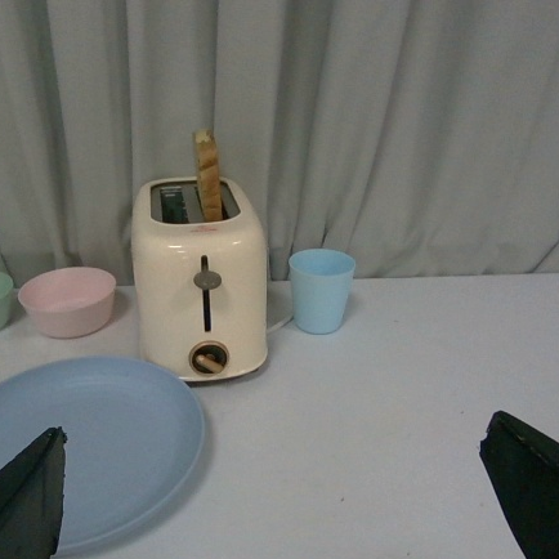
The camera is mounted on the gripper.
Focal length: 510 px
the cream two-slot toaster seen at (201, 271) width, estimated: 12.7 cm
